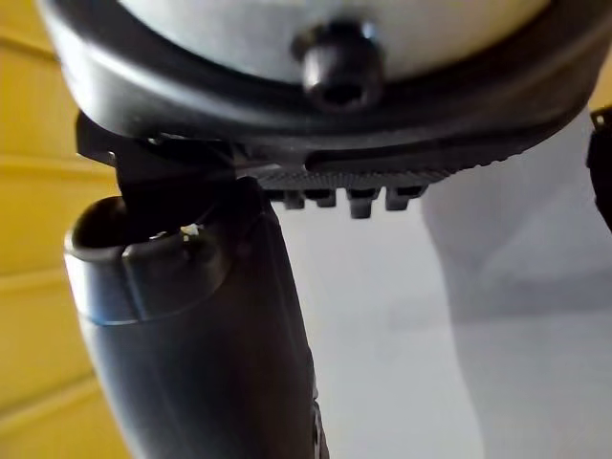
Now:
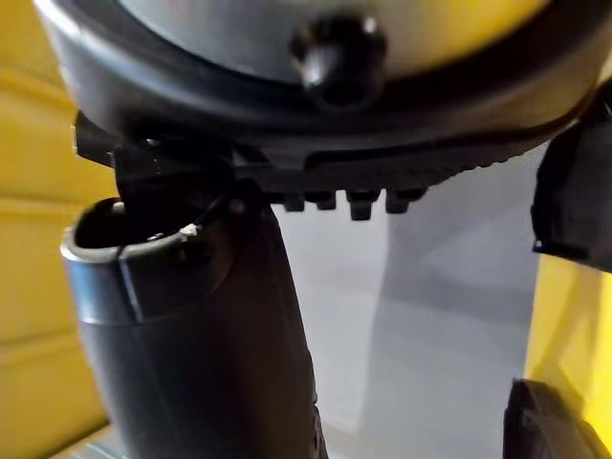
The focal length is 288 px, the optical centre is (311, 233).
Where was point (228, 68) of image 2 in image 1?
moved
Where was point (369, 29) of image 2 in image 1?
moved
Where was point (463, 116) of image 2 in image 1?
on the gripper
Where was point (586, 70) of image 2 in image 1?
on the gripper
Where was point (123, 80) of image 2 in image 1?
moved
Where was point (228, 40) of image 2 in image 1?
moved
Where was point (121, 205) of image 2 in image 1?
on the gripper
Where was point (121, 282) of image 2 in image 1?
on the gripper
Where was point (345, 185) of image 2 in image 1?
on the gripper
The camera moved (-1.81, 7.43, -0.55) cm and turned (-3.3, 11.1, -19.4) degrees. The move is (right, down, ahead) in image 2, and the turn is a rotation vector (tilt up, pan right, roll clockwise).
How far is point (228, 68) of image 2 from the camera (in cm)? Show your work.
Same point in image 1: it moved, so can't triangulate
Depth: about 6.4 cm
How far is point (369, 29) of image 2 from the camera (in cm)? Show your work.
Same point in image 1: it moved, so can't triangulate
Depth: about 5.4 cm
